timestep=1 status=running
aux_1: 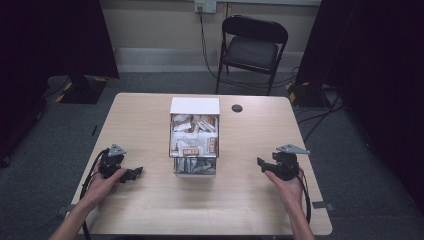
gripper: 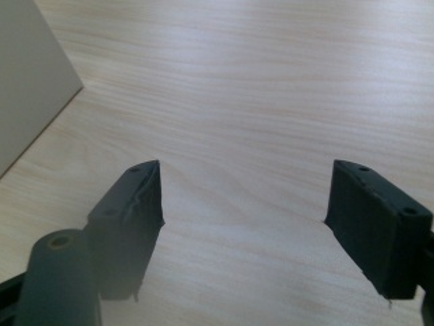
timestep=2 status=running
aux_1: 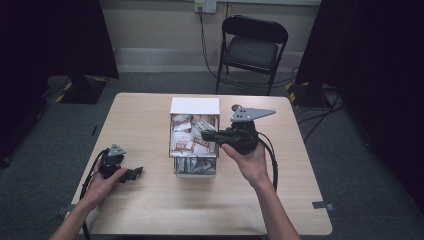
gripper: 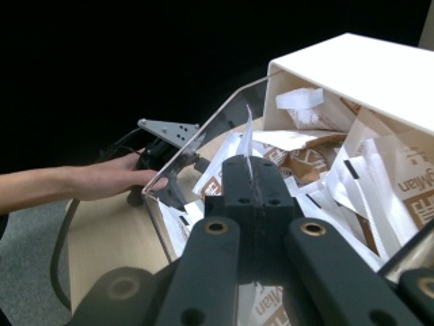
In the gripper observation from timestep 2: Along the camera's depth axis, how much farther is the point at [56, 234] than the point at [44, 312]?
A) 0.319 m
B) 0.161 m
A
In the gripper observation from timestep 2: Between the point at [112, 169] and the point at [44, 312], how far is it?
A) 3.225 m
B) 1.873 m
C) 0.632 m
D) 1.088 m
D
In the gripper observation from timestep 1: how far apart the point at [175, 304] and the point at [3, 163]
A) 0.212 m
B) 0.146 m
B
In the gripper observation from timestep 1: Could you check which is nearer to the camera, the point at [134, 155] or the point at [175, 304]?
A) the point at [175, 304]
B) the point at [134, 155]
A
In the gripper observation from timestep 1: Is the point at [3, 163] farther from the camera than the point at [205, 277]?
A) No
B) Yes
B
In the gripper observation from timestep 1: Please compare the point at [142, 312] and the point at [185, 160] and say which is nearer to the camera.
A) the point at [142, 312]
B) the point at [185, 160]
A
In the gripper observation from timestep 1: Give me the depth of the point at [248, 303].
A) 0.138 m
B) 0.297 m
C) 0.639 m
A
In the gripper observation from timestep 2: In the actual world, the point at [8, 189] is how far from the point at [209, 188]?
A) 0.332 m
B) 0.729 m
A
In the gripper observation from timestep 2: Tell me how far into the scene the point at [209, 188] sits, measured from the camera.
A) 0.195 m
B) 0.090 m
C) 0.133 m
A
